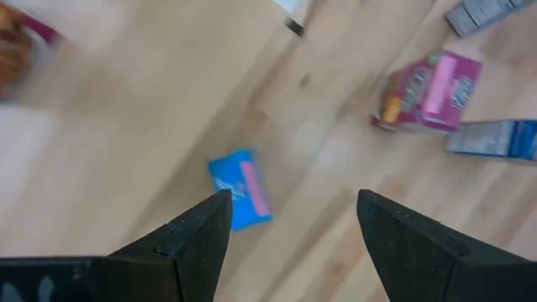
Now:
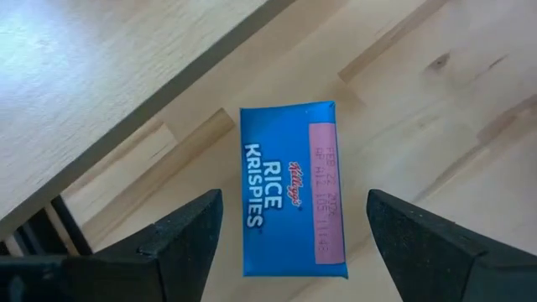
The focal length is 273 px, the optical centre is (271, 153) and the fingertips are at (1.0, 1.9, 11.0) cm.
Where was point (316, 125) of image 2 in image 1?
[244, 163]
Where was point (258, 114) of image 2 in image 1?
[216, 163]
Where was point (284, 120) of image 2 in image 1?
[228, 164]
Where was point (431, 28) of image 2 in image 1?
[296, 61]
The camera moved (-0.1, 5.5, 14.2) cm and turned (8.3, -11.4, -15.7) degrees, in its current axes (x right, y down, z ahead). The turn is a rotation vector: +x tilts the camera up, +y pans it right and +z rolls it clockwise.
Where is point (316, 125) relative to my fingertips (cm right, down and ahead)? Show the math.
In image 1: (244, 163)
Lens distortion: small
With the camera's turn undone = (244, 163) rotated by (-8.3, 11.4, 15.7) degrees = (291, 202)
Parallax in y = 202 − 125 = 77 px
Pixels from centre = 202 − 153 = 49 px
Depth = (focal length × move down − pixels from centre × move ahead) / parallax = (273 × 5.5 − 49 × 14.2) / 77 = (1501.5 − 695.8) / 77 = 805.7 / 77 = 10.5 cm
Right of the camera = (x − centre x) × depth / focal length = (316 − 271) × 10.5 / 273 = 1.7 cm
Down from the camera = (y − centre y) × depth / focal length = (125 − 153) × 10.5 / 273 = -1.1 cm
Offset = (right, down, depth) − fingertips = (1.7, -1.1, 10.5) − (1.0, 1.9, 11.0) = (0.7, -3.0, -0.5) cm
Would closing now pinch that exact spot? no
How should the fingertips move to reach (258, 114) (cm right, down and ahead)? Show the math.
In image 1: (216, 163)
Lens distortion: small
With the camera's turn undone = (216, 163) rotated by (-8.3, 11.4, 15.7) degrees = (264, 194)
Parallax in y = 194 − 114 = 80 px
Pixels from centre = 194 − 153 = 41 px
Depth = (focal length × move down − pixels from centre × move ahead) / parallax = (273 × 5.5 − 41 × 14.2) / 80 = (1501.5 − 582.2) / 80 = 919.3 / 80 = 11.5 cm
Right of the camera = (x − centre x) × depth / focal length = (258 − 271) × 11.5 / 273 = -0.5 cm
Down from the camera = (y − centre y) × depth / focal length = (114 − 153) × 11.5 / 273 = -1.6 cm
Offset = (right, down, depth) − fingertips = (-0.5, -1.6, 11.5) − (1.0, 1.9, 11.0) = (-1.5, -3.5, 0.5) cm
Would closing now pinch that exact spot? no
